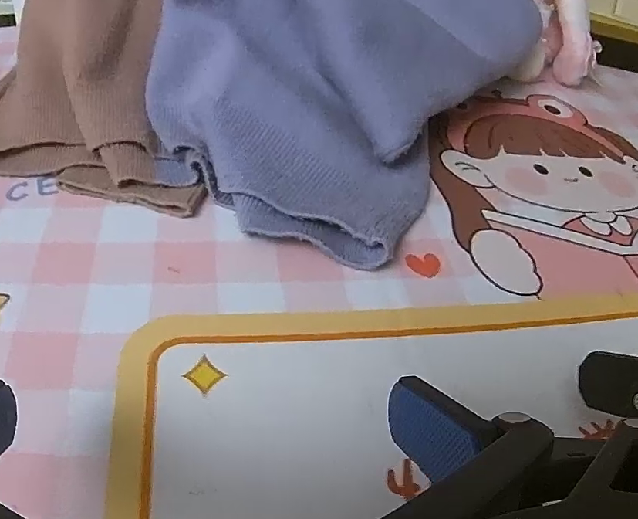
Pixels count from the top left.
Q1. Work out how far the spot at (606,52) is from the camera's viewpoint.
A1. The spot at (606,52) sits about 21.2 inches away.

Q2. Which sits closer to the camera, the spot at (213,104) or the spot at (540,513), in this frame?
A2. Should be the spot at (540,513).

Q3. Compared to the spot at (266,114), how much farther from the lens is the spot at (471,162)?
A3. 2.3 inches, approximately.

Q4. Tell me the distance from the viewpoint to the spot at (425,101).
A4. I'd say 11.7 inches.

